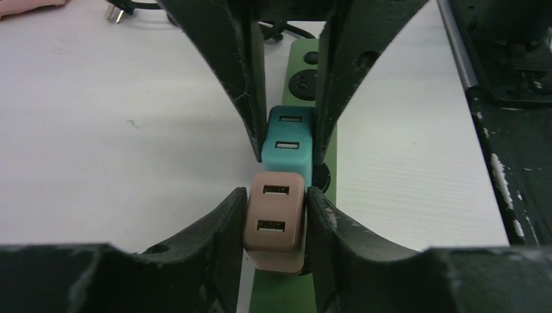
Report the longest visible dimension of the pink plug at <275, 229>. Measure in centimetres. Return JSON.
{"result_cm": 4.8}
For my lab report, what is the width of the pink plug at <275, 229> in centimetres? Return JSON.
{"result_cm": 2.7}
